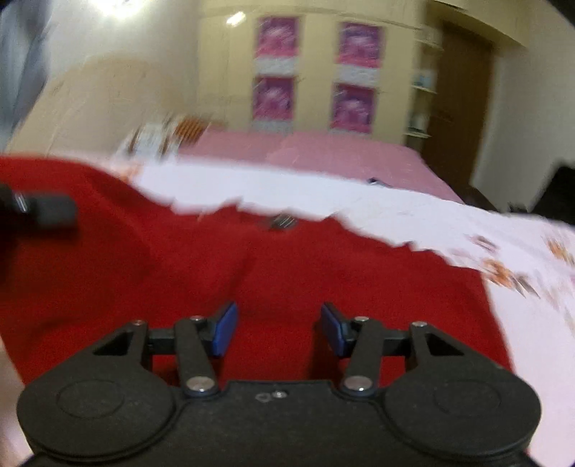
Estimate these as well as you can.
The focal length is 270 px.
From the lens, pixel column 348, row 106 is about 209 centimeters away.
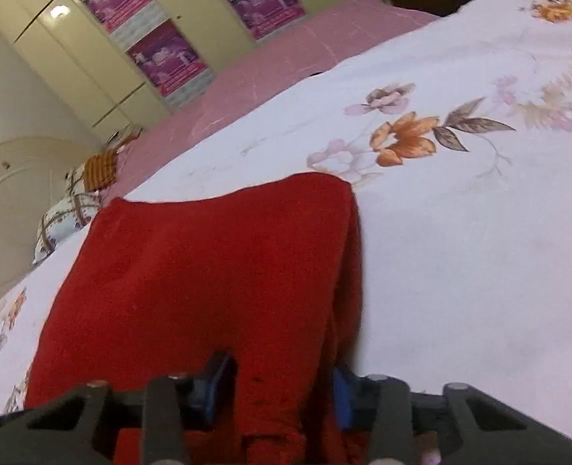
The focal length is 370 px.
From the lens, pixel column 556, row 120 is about 17 centimeters away.
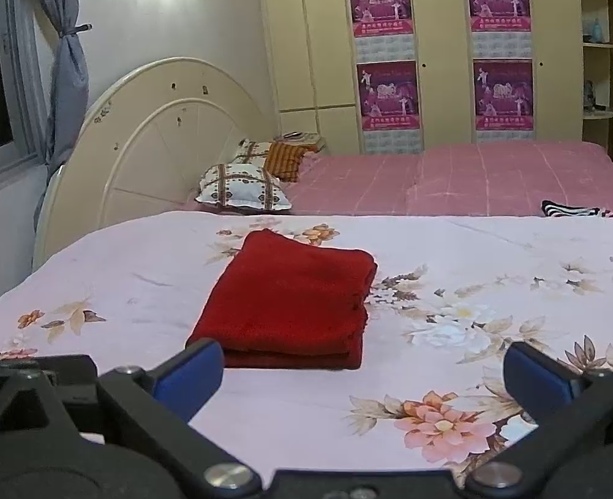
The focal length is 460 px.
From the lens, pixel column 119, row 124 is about 154 centimeters away.
